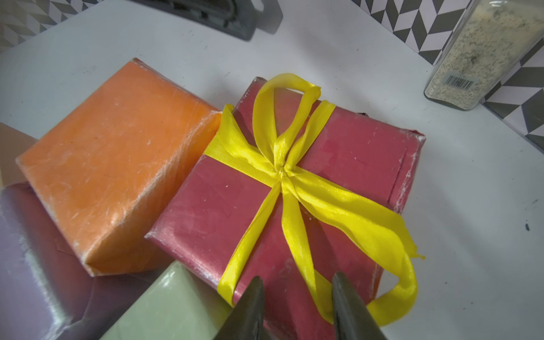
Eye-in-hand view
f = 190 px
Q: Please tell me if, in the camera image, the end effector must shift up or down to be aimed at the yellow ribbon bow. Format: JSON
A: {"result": "up"}
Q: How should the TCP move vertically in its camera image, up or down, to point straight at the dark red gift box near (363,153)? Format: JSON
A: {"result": "up"}
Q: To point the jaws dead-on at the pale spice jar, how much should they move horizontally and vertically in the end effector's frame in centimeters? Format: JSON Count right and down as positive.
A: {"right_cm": 17.7, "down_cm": -11.9}
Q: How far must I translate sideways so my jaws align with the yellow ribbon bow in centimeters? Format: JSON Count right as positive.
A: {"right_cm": 4.7}
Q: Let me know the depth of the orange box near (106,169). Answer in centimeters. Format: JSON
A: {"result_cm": 14.3}
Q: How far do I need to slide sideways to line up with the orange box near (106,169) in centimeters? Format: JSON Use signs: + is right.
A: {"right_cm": -13.2}
